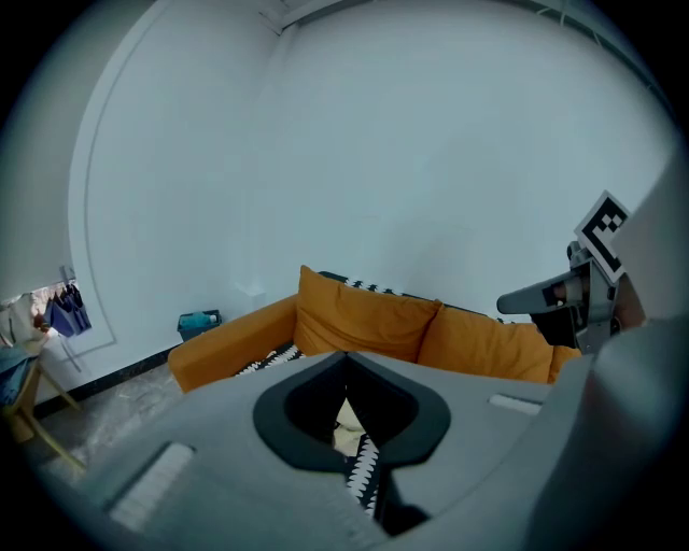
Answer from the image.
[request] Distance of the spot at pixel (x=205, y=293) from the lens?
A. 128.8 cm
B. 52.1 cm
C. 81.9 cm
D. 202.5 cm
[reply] C
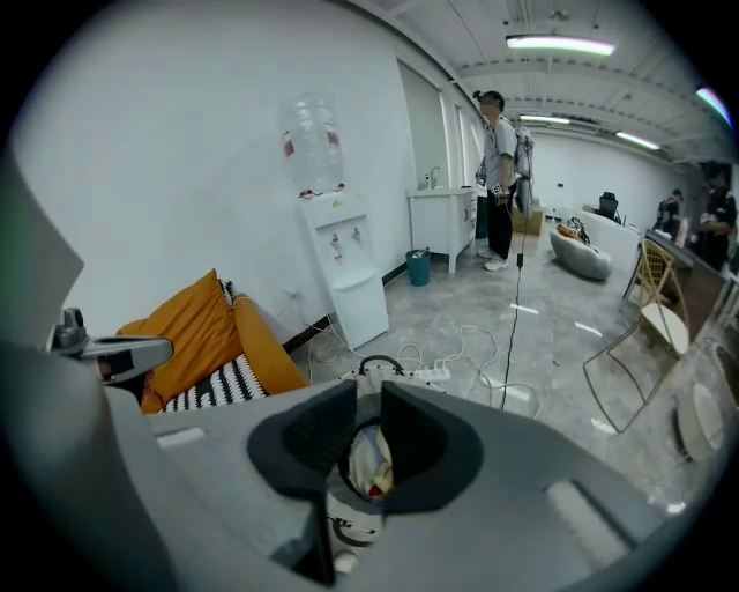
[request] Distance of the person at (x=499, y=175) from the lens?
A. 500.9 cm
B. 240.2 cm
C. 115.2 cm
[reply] C
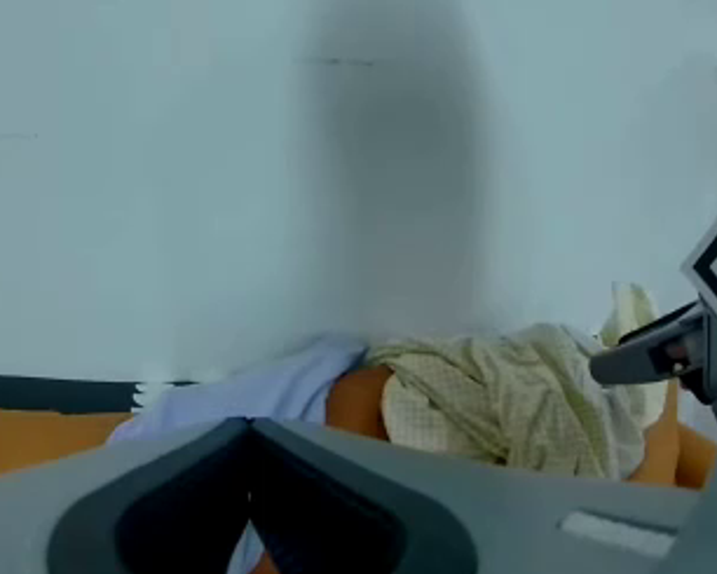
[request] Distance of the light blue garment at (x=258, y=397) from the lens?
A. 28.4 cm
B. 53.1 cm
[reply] A
